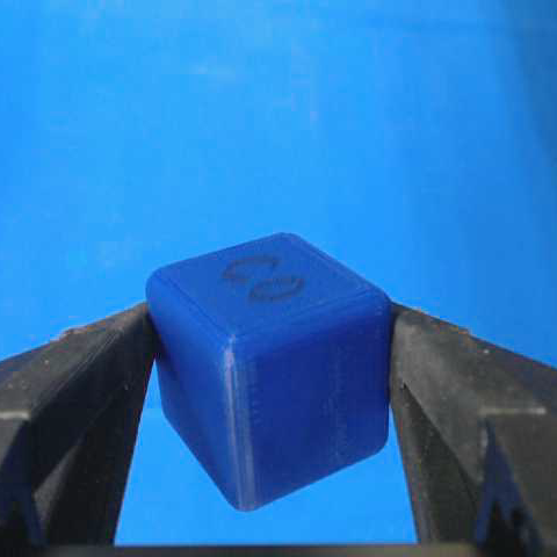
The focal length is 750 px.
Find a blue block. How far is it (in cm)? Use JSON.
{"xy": [276, 335], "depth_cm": 13.9}
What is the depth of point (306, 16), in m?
0.50
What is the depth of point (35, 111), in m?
0.44
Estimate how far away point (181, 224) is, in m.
0.43
